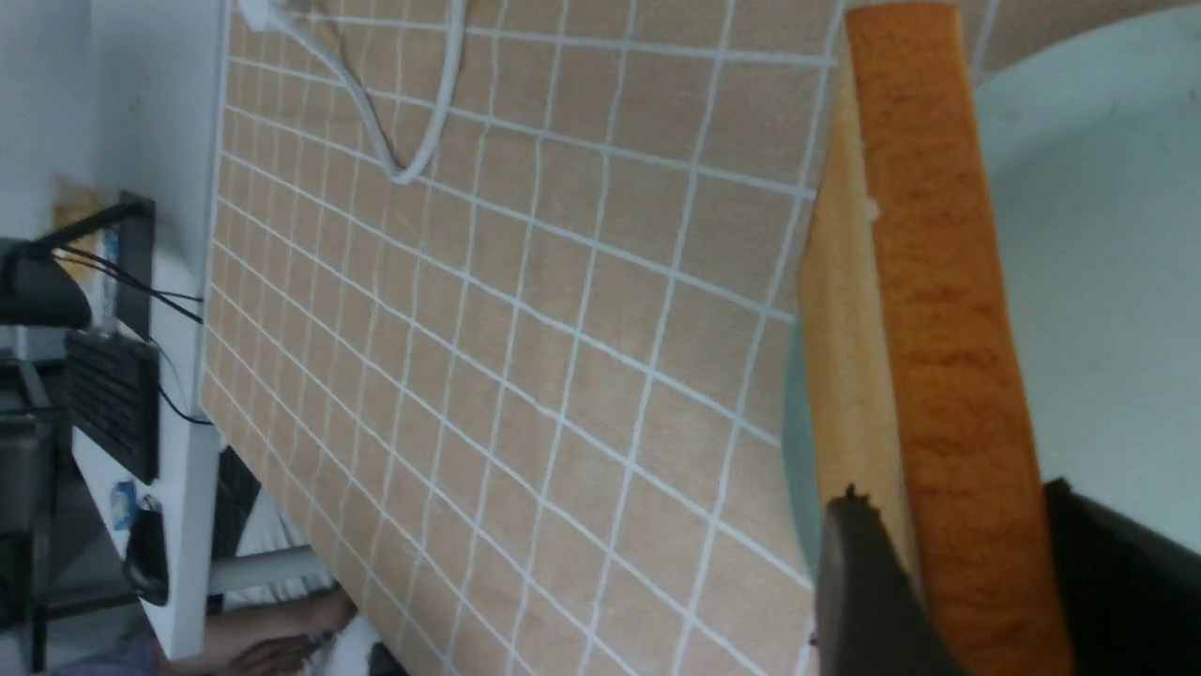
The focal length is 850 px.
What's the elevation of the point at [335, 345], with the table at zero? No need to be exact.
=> 0 mm.
